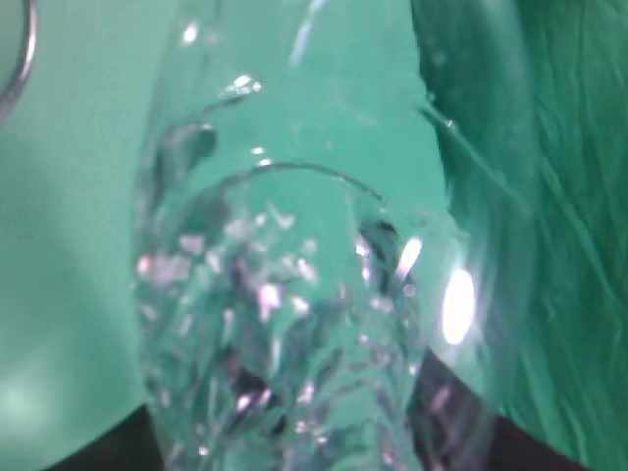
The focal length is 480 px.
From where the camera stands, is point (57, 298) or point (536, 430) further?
point (536, 430)

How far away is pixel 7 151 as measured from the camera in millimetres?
166

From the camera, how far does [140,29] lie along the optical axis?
21.7cm

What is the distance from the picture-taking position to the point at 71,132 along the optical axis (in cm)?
18.4

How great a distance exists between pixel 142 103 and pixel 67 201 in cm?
5.7

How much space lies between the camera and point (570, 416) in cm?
37.6

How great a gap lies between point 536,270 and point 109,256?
0.330 meters

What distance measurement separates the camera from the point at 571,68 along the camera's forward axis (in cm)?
37.6

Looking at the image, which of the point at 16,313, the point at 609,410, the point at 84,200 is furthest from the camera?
the point at 609,410

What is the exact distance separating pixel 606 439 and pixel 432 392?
0.362 meters

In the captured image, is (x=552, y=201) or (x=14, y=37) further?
(x=552, y=201)

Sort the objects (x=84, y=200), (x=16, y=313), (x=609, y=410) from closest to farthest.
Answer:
1. (x=16, y=313)
2. (x=84, y=200)
3. (x=609, y=410)

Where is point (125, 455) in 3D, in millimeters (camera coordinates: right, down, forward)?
(-26, 32, 66)

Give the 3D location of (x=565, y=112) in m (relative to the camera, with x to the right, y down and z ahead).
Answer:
(0.195, -0.083, 0.378)

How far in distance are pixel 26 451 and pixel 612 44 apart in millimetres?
425

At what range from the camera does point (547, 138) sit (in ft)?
1.266

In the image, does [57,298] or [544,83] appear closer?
[57,298]

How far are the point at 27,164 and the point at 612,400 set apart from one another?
40.3 centimetres

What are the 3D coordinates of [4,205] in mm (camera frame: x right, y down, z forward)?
(-104, -5, 162)

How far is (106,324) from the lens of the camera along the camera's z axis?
177mm

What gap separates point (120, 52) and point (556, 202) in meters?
0.329

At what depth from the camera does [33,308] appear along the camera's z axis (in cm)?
16.1

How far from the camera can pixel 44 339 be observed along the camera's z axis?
16.2 cm
